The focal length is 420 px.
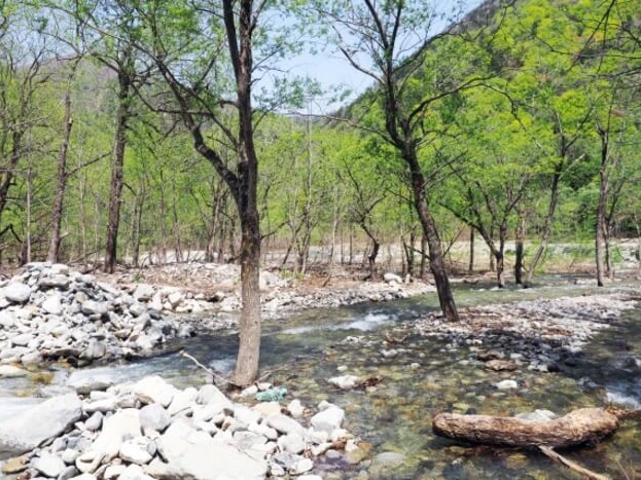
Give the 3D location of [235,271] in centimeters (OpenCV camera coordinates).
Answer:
(-462, 172, 2254)

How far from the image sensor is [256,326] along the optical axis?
7095mm

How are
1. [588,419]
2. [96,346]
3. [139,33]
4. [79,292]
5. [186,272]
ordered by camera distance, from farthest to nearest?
[186,272] > [79,292] > [96,346] > [139,33] > [588,419]

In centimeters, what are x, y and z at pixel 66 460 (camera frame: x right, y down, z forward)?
(-267, 233, 434)

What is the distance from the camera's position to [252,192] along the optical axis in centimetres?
695

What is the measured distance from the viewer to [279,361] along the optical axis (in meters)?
9.06

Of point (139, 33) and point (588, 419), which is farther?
point (139, 33)

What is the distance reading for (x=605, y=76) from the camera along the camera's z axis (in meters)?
5.38

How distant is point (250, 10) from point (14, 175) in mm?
16814

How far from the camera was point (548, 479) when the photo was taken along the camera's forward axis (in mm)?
4229

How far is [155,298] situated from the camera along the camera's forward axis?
15522 millimetres

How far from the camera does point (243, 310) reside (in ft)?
23.1

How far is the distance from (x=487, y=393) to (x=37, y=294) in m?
10.9

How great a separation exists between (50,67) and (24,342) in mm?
14929

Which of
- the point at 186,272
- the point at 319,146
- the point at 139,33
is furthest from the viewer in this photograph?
the point at 319,146

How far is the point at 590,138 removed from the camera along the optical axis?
2265 cm

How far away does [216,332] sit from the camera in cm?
1231

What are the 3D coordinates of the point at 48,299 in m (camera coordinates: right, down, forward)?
(-6.95, 1.53, 10.55)

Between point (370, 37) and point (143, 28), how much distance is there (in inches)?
239

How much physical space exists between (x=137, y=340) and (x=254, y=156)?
20.6 feet

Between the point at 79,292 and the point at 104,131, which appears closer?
the point at 79,292

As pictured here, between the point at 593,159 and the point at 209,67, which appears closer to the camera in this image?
the point at 209,67

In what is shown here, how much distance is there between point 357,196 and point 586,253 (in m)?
13.9
